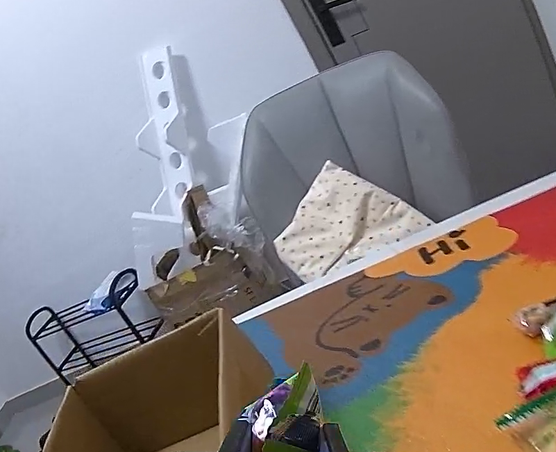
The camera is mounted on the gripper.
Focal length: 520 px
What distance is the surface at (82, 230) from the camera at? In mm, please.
2202 millimeters
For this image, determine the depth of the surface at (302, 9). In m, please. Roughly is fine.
1.83 meters
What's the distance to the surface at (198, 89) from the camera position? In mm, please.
1965 millimeters
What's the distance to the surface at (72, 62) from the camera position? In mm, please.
1940 millimeters
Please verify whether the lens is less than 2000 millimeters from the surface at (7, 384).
nope
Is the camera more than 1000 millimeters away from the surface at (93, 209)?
yep
